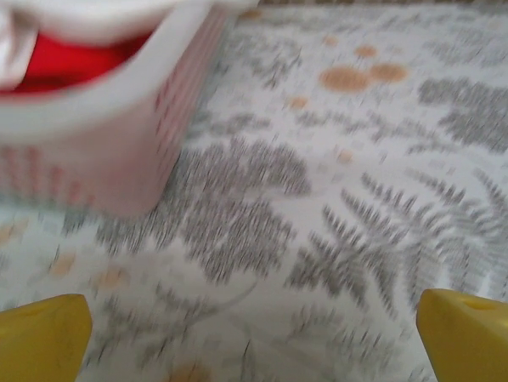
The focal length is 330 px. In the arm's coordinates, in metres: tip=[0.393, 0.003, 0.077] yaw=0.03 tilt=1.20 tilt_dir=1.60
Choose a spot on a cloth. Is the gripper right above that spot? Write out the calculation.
Cloth: at (342, 183)
Going straight down, the gripper lands at: (256, 367)
Gap right in the picture ≈ 0.057 m
Gap up in the picture ≈ 0.102 m
Picture right, in the arm's axes = (cos(yaw), sin(yaw)) = (cos(0.03), sin(0.03)) = (1.000, 0.030)
Picture up, in the arm's axes = (-sin(yaw), cos(yaw)) = (-0.030, 1.000)
Move = gap right * picture right + gap up * picture up = 0.057 * (1.000, 0.030) + 0.102 * (-0.030, 1.000) = (0.054, 0.104) m
Goal = tip + move = (0.393, 0.003) + (0.054, 0.104) = (0.447, 0.107) m
Length of the move = sqrt(0.054^2 + 0.104^2) = 0.117 m
Lined up (within 0.02 m)? 0.117 >= 0.02, so no
